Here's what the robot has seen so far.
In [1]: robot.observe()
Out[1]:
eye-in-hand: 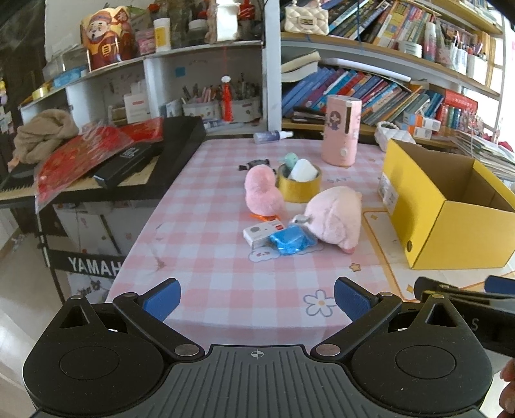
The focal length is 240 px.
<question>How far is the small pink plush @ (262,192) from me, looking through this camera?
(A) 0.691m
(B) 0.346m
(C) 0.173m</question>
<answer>(B) 0.346m</answer>
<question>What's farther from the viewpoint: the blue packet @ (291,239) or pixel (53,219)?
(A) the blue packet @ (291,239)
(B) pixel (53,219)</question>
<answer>(B) pixel (53,219)</answer>
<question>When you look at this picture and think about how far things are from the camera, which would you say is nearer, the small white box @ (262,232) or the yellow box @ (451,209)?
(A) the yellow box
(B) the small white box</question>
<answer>(A) the yellow box</answer>
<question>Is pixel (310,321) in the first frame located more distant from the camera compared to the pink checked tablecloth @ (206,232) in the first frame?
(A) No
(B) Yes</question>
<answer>(A) No</answer>
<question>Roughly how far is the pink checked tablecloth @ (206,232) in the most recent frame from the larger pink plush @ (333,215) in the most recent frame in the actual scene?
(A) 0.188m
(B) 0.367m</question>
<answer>(A) 0.188m</answer>
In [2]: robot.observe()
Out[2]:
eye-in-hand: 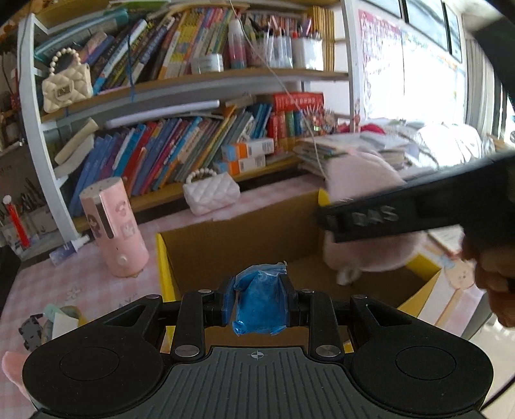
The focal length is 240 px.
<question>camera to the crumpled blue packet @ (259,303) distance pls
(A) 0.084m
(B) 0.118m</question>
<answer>(B) 0.118m</answer>
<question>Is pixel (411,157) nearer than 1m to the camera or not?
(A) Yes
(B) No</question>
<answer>(A) Yes</answer>
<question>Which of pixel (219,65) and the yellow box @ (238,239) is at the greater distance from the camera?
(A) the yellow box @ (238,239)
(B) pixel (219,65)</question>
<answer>(B) pixel (219,65)</answer>
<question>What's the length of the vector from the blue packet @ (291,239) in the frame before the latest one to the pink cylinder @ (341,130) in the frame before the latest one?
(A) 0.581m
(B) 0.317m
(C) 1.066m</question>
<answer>(B) 0.317m</answer>
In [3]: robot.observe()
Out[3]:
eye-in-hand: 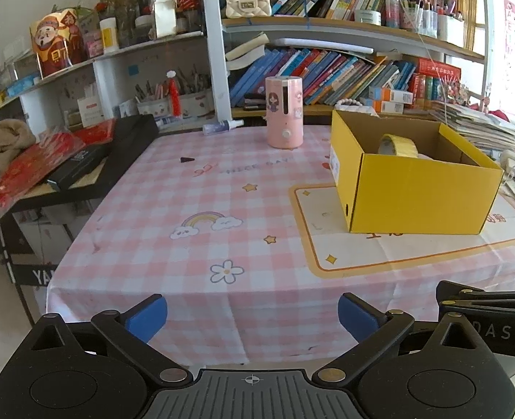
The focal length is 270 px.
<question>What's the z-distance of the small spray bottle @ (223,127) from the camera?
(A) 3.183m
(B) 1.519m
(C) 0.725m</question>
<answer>(C) 0.725m</answer>
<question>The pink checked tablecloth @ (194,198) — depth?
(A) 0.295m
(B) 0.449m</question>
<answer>(B) 0.449m</answer>
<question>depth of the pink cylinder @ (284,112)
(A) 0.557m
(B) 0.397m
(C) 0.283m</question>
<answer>(A) 0.557m</answer>
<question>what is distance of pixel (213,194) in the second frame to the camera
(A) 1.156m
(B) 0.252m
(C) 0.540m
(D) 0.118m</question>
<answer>(C) 0.540m</answer>
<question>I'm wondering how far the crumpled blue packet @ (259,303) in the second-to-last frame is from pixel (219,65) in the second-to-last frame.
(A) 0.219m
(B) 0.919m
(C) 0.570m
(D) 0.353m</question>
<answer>(C) 0.570m</answer>
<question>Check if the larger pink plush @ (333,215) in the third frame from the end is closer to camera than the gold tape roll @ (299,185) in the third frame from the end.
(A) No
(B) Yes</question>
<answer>(B) Yes</answer>
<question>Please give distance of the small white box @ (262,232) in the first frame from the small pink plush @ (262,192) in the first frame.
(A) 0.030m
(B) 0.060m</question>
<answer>(B) 0.060m</answer>
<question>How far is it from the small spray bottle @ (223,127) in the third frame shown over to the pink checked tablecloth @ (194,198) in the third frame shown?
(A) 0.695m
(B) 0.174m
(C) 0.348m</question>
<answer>(C) 0.348m</answer>
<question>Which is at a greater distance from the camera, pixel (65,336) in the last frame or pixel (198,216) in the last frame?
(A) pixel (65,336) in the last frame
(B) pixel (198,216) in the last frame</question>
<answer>(B) pixel (198,216) in the last frame</answer>
